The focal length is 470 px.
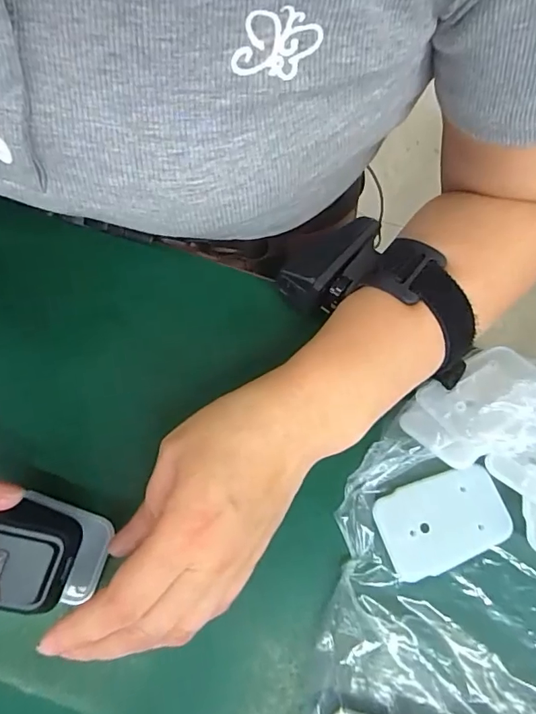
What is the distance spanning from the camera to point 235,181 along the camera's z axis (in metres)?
0.188

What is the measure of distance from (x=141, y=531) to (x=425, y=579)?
14.6 centimetres

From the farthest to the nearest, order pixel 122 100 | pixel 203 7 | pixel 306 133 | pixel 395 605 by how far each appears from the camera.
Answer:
pixel 395 605 → pixel 306 133 → pixel 122 100 → pixel 203 7

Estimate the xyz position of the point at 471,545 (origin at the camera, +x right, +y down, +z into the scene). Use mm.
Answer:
(106, 98, 244)

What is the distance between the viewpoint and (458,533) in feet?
0.804

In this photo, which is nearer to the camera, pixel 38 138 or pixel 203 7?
pixel 203 7

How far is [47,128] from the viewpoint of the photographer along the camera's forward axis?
6.73 inches

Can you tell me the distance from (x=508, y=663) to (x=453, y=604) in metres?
0.034

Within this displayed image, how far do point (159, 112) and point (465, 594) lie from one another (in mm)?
264

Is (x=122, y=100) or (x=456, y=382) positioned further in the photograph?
(x=456, y=382)

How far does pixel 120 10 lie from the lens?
0.457 ft

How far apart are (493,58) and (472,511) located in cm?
20.8

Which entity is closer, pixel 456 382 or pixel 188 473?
pixel 188 473

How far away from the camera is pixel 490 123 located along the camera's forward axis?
0.199m

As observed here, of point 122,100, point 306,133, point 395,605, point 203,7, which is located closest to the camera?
point 203,7

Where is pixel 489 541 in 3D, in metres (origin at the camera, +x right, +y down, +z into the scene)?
(0.116, 0.097, 0.246)

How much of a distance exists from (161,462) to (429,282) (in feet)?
0.510

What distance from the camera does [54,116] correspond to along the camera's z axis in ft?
0.549

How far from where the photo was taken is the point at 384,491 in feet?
0.836

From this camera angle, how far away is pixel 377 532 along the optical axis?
9.77 inches

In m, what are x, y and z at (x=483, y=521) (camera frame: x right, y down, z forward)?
(0.114, 0.087, 0.247)

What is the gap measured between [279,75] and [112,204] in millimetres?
83

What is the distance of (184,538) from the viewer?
0.608ft
